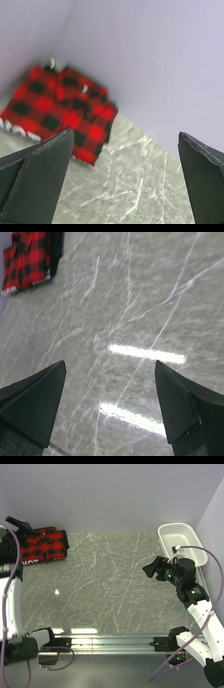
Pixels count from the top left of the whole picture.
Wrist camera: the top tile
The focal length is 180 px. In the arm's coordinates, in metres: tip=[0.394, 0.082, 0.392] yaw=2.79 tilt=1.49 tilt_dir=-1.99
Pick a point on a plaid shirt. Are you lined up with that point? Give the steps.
Plaid shirt: pixel (59, 105)
Where the gripper would land if it went straight down: (29, 196)
Error right in the image ≈ -0.001 m
Error up in the image ≈ 0.220 m
Image right, in the arm's axes = (cos(yaw), sin(yaw)) = (cos(2.79), sin(2.79)) = (-0.939, 0.344)
Image up, in the arm's axes = (-sin(yaw), cos(yaw)) = (-0.344, -0.939)
Move = error right · image right + error up · image up = -0.001 · (-0.939, 0.344) + 0.220 · (-0.344, -0.939) = (-0.075, -0.207) m
Target = tip + move = (0.394, 0.082) + (-0.075, -0.207) = (0.319, -0.125) m
Distance to move = √((-0.075)² + (-0.207)²) = 0.220 m
Lined up (within 0.02 m)? 0.220 ≥ 0.02, so no
